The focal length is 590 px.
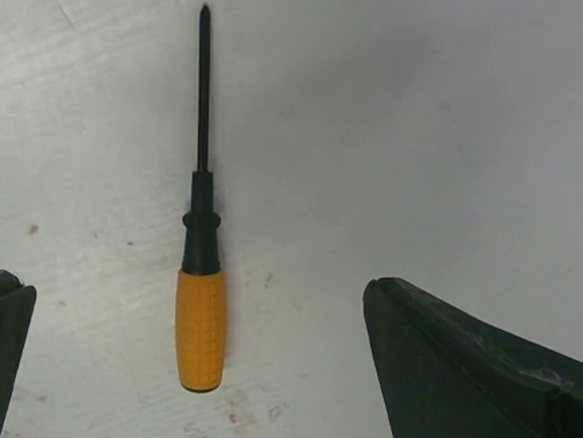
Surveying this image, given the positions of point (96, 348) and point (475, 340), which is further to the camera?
point (96, 348)

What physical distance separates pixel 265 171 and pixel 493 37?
0.104 meters

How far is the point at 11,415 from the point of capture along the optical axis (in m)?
0.270

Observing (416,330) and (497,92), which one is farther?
(497,92)

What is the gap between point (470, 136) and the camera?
0.834ft

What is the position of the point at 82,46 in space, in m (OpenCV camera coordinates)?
(-0.083, -0.069, 0.222)

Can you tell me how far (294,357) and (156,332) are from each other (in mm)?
65

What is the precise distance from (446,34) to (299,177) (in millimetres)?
80

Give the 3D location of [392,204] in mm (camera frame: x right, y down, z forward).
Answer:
(42, -6, 259)

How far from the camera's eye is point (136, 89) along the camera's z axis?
0.230 metres

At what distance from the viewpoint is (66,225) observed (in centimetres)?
24.4

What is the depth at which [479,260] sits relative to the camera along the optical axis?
273mm

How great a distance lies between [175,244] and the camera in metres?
0.253

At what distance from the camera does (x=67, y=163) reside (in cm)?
23.6

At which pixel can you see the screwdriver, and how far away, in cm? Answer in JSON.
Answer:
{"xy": [202, 333], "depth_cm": 24.4}

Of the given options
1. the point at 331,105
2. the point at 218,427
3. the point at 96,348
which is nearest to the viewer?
the point at 331,105

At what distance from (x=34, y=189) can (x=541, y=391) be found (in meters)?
0.216

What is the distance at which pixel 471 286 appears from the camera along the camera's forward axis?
0.908ft
